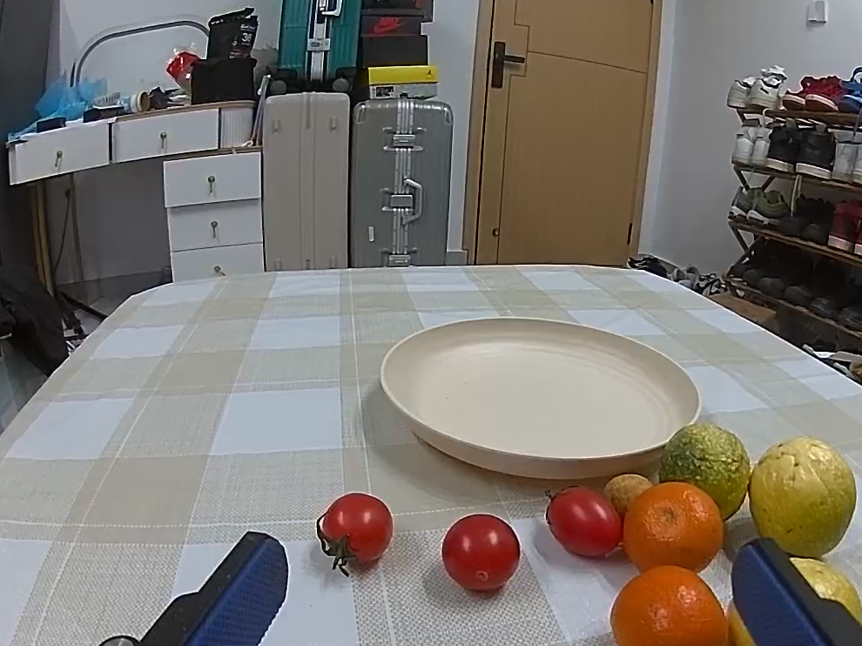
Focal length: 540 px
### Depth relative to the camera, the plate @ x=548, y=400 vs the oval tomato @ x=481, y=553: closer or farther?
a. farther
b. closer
a

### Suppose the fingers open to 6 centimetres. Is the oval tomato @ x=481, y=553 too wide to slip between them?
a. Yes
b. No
b

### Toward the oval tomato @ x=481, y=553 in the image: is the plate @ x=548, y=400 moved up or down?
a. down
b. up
a

